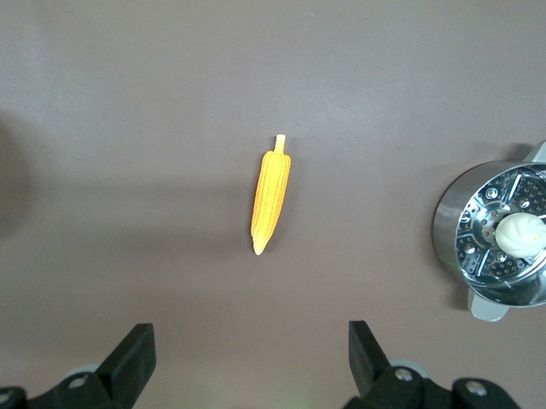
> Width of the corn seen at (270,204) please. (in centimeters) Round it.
5 cm
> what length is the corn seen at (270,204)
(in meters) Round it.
0.21 m
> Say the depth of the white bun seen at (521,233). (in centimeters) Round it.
56 cm
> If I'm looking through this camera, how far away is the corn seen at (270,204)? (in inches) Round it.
21 in
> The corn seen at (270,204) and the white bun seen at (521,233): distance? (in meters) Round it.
0.43 m
